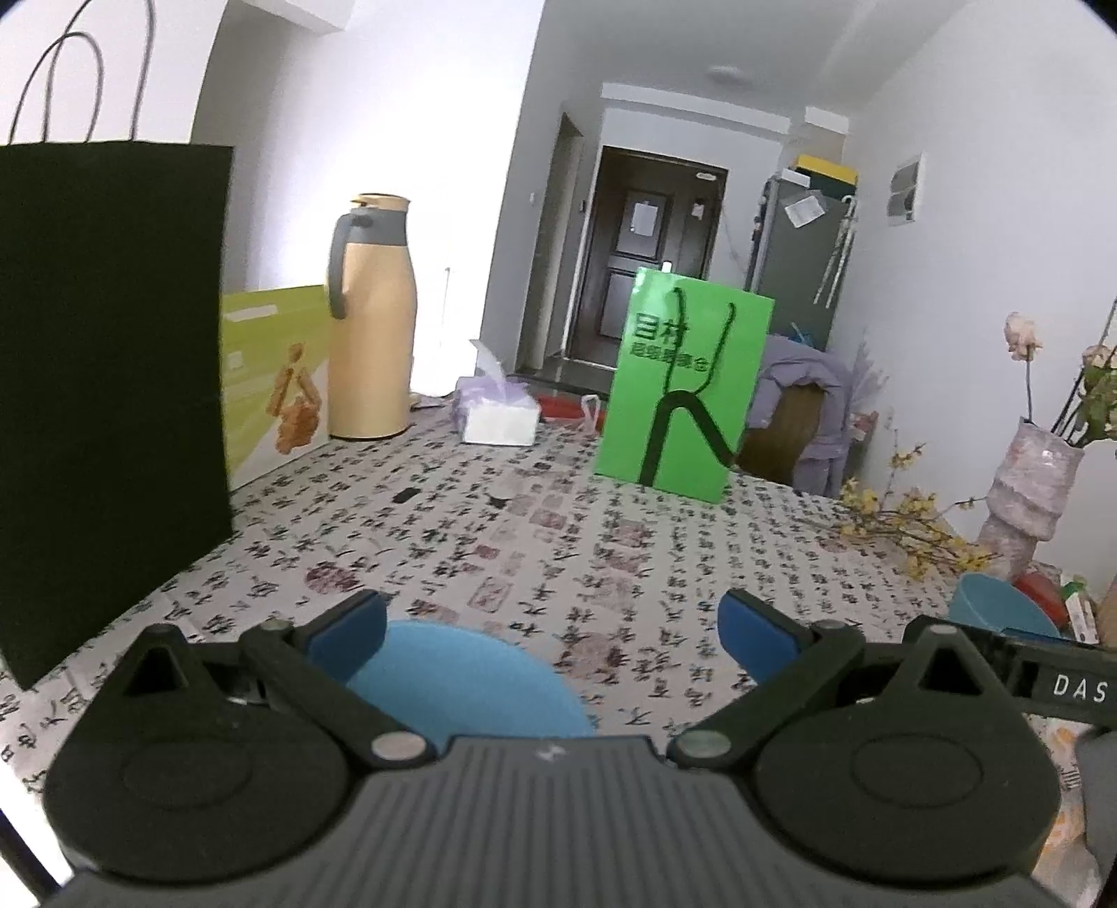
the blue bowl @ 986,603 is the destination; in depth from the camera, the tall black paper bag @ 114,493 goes farther
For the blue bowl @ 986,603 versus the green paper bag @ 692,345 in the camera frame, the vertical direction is down.
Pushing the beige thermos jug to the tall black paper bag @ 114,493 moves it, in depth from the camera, closer
